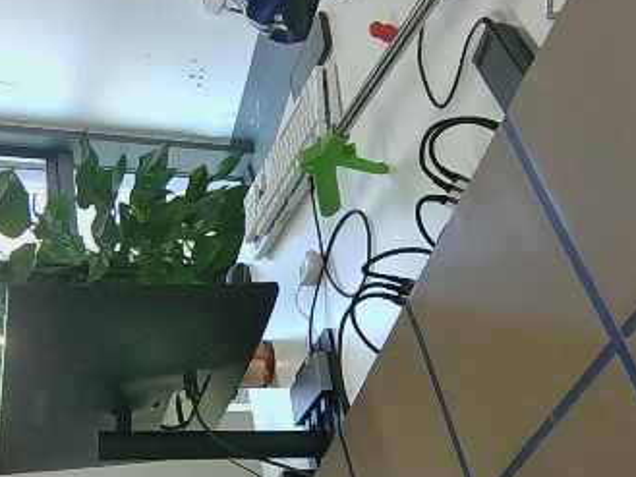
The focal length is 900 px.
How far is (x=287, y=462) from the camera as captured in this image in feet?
4.343

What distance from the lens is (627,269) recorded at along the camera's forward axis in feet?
1.968

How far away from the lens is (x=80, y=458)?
1.315 metres

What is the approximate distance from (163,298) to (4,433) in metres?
0.342

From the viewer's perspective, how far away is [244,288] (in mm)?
1103

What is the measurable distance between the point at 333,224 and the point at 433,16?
1.240 feet

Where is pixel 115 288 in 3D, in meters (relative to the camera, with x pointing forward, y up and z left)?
(1.038, -0.058, 0.230)

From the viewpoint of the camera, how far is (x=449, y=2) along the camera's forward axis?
1021 millimetres

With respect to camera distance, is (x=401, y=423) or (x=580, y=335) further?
(x=401, y=423)

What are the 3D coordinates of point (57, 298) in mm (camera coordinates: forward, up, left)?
(1025, -68, 292)

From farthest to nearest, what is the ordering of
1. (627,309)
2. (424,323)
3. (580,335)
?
(424,323) → (580,335) → (627,309)

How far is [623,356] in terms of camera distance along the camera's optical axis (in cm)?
59.8

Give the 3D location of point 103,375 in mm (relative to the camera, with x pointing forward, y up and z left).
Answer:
(1163, -177, 275)

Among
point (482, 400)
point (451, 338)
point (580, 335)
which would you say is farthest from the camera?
point (451, 338)

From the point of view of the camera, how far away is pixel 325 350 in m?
1.311

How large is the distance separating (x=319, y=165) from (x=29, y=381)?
45.1 cm

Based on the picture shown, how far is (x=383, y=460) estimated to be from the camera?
957 millimetres

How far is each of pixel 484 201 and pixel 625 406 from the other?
9.82 inches

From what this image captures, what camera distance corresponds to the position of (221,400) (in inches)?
50.46

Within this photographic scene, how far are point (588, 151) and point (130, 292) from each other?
587mm

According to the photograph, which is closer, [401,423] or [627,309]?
[627,309]

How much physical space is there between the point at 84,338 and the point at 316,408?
14.34 inches

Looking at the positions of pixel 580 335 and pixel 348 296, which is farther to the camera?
pixel 348 296
